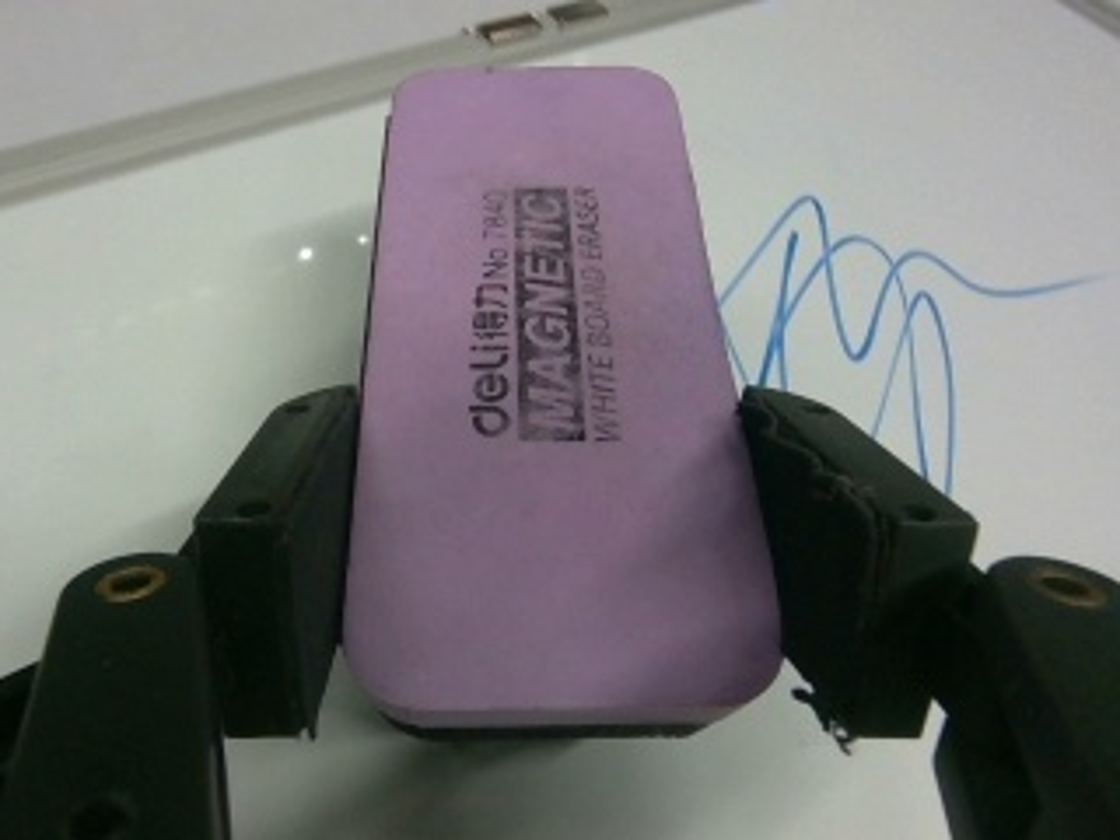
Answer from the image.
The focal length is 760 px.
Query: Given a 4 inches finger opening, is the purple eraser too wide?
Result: No.
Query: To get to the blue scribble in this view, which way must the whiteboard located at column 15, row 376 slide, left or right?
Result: Right.
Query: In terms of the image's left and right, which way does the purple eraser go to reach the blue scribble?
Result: Right.
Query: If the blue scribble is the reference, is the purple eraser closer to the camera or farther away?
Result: Closer.
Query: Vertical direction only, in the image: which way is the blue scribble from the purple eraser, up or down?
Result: Up.
